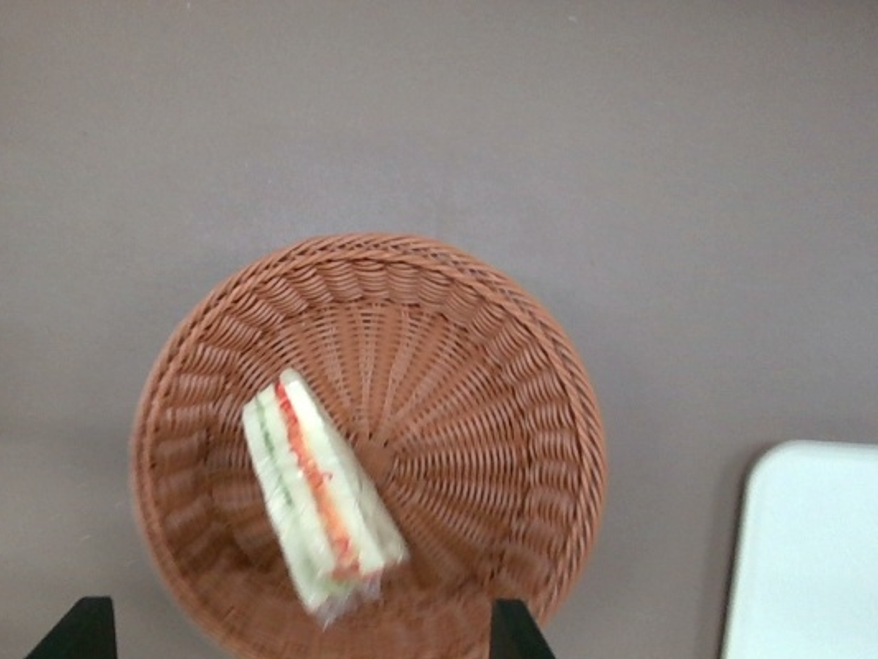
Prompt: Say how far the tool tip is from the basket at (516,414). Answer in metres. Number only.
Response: 0.297

